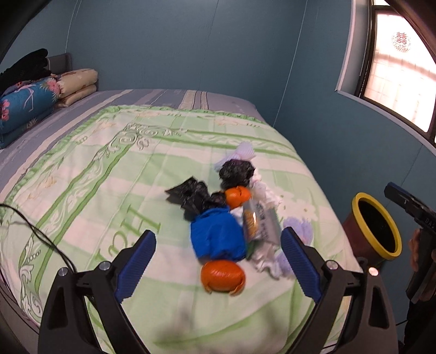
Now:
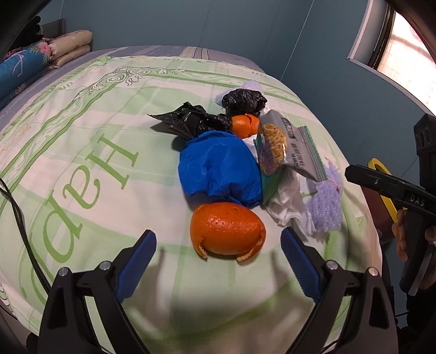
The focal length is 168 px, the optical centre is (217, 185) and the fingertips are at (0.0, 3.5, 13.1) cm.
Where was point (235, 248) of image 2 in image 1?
[227, 286]
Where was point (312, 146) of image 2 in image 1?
[276, 222]
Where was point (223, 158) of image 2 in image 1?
[219, 233]
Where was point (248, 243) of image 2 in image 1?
[235, 284]
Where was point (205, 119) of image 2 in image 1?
[206, 201]
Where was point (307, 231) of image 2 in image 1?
[276, 273]
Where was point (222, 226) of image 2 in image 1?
[219, 275]
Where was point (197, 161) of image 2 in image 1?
[203, 235]
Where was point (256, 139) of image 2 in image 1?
[242, 214]
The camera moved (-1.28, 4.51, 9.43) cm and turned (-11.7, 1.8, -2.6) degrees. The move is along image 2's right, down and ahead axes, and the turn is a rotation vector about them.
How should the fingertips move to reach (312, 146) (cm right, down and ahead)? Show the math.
Match in image 1: (276, 222)
Lens distortion: too large to triangulate
Depth by eye ≈ 13.3 cm
Right of the camera ≈ 8.7 cm
Down from the camera ≈ -3.5 cm
From the fingertips = (right, down, depth) - fingertips = (8.7, -3.5, 13.3) - (0.0, 3.5, 13.1) = (8.7, -7.0, 0.2) cm
Between the fingers? no
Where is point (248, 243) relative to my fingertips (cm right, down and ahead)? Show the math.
Match in image 1: (235, 284)
Lens distortion: large, but it mostly cancels out here
Corrected for the turn = (235, 284) rotated by (11.7, -1.8, 2.6) degrees = (225, 243)
Shift in x = 225 - 248 = -23 px
Pixels from centre = 225 - 217 = 8 px
Depth = (focal length × move right - pixels from centre × move ahead) / shift = (168 × (-1.28) - 8 × 9.43) / (-23) = (-215.04 - 75.44) / (-23) = -290.48 / (-23) = 12.6 cm
Right of the camera ≈ 2.4 cm
Down from the camera ≈ 4.7 cm
From the fingertips = (right, down, depth) - fingertips = (2.4, 4.7, 12.6) - (0.0, 3.5, 13.1) = (2.4, 1.2, -0.5) cm
Between the fingers? maybe
